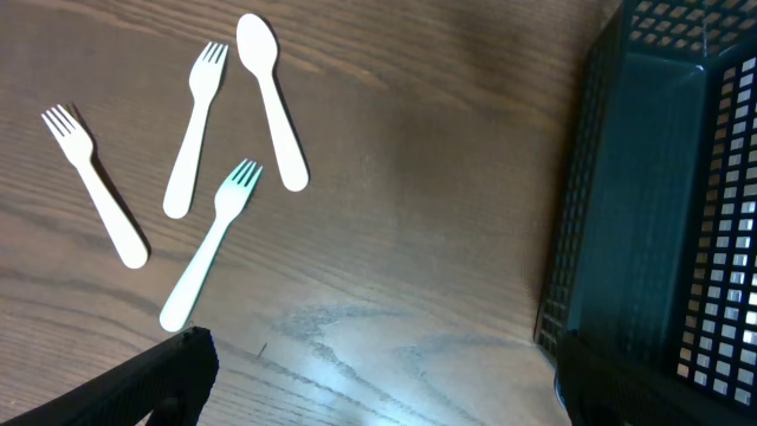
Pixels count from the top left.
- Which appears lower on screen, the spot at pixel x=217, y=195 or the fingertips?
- the fingertips
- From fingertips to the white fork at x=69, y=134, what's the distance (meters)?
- roughly 0.385 m
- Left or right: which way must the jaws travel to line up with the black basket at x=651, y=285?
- right
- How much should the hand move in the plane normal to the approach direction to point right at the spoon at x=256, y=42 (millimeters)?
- left by 110 mm, up by 60 mm
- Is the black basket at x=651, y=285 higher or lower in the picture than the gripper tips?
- higher
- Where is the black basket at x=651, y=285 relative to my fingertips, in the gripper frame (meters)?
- right by 0.218 m, down by 0.115 m, forward by 0.180 m
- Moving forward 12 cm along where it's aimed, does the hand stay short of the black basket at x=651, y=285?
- yes
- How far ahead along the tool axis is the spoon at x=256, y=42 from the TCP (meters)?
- roughly 0.299 m
